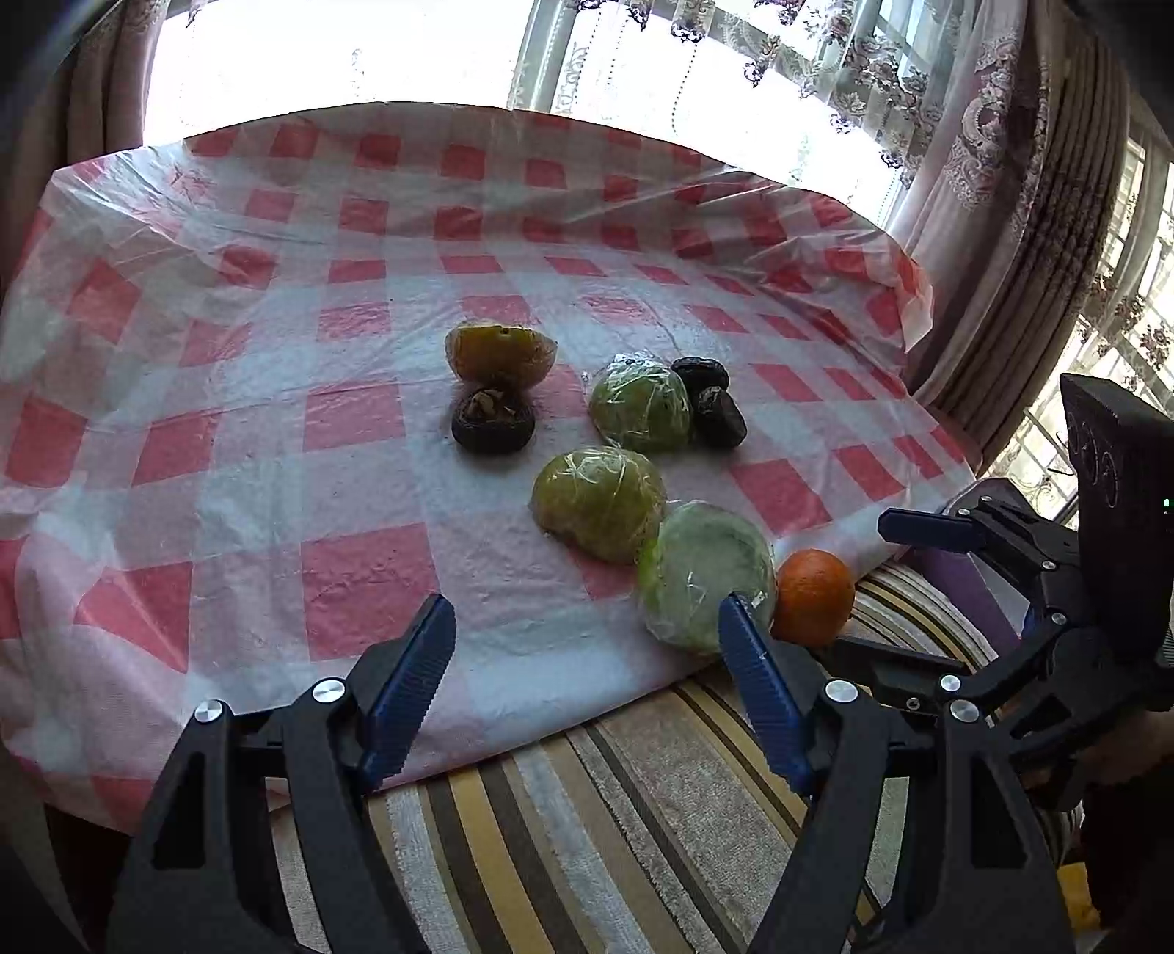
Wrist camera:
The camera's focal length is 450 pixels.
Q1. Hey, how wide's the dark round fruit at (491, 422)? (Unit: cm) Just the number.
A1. 4.1

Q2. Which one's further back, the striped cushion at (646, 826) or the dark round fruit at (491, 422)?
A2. dark round fruit

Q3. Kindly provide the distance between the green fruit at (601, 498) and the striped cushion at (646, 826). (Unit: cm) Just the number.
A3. 12.8

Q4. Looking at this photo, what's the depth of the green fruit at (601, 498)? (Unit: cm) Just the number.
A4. 18.9

